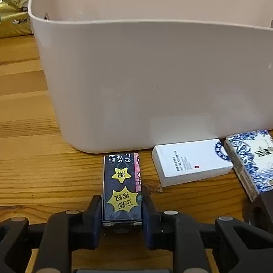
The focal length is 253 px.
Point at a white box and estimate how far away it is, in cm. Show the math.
Location: (189, 160)
Edge pixels: (188, 142), (196, 181)
Size in the image = √((196 − 188)² + (181 − 142)²) = 40 px
Actual size ≈ 3.2 cm
Depth = focal length × actual size ÷ size in the image = 253 × 3.2 ÷ 40 = 20.2 cm
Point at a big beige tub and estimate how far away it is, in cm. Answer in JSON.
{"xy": [189, 83], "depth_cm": 15.2}
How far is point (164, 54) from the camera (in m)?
0.133
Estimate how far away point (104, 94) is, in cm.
15.3
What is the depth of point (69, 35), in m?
0.120
